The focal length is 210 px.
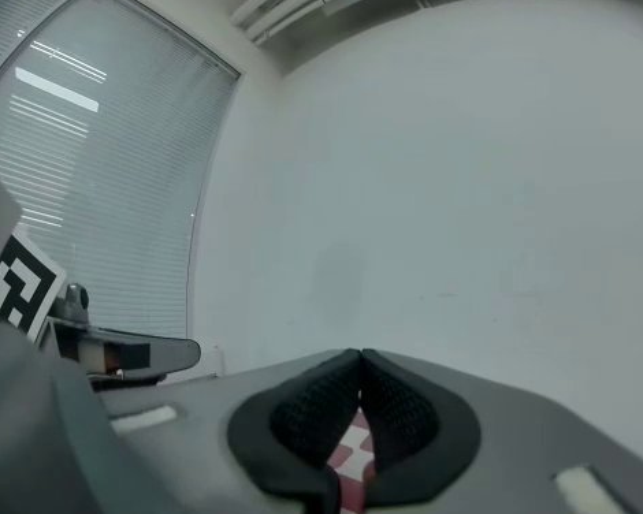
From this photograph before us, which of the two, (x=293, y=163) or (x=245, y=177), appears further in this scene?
(x=245, y=177)

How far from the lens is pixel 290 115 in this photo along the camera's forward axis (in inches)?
40.82

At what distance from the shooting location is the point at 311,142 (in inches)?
35.10

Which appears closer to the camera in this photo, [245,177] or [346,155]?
[346,155]

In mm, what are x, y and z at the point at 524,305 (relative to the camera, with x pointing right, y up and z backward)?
(493, -130, -356)

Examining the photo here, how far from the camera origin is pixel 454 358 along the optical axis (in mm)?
448

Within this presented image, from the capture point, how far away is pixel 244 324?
982mm

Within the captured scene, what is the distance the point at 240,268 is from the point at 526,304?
1102 mm

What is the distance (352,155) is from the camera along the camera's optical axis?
2.424 ft

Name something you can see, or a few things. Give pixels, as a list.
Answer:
- blinds [71,171]

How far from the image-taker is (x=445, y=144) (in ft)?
1.715

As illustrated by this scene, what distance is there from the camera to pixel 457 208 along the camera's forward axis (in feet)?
1.606

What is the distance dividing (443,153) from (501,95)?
1.041ft

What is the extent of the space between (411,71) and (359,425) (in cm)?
123.1

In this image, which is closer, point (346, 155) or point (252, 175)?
point (346, 155)

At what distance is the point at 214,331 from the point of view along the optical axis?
0.869m

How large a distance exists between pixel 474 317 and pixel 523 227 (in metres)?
0.275

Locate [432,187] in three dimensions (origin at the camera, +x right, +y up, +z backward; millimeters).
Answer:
(328, 209, -539)
